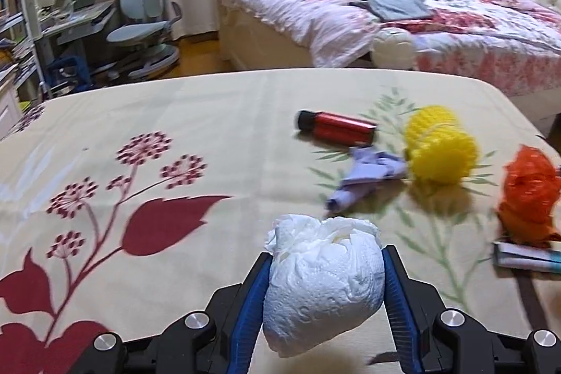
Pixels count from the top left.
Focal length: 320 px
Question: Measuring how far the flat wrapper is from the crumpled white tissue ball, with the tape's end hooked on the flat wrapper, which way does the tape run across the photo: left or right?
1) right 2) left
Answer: 2)

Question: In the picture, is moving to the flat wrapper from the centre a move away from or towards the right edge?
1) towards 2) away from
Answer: 1)

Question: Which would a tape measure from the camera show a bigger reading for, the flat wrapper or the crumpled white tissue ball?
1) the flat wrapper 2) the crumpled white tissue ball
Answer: 1)

